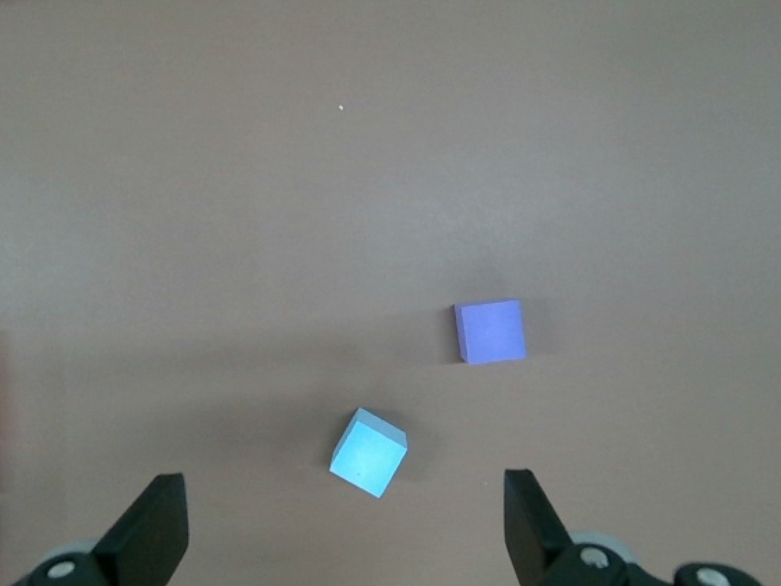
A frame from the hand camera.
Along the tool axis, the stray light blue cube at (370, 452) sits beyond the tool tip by 14.6 in.
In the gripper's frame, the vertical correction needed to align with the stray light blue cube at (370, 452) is 6.1 in down.
